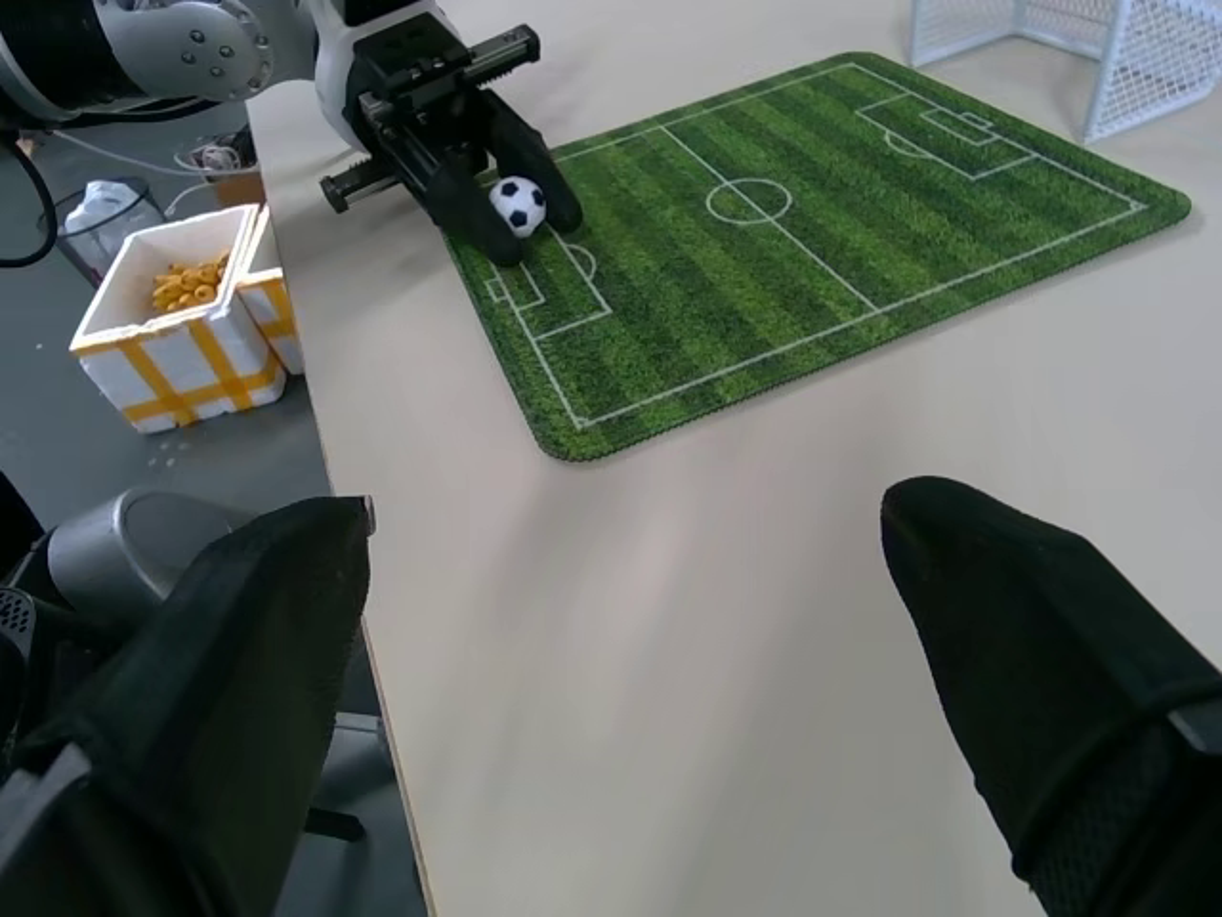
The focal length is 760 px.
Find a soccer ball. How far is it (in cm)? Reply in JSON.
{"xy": [516, 195], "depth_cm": 28.9}
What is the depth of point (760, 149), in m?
0.325
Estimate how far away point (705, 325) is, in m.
0.250
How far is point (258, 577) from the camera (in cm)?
7.1
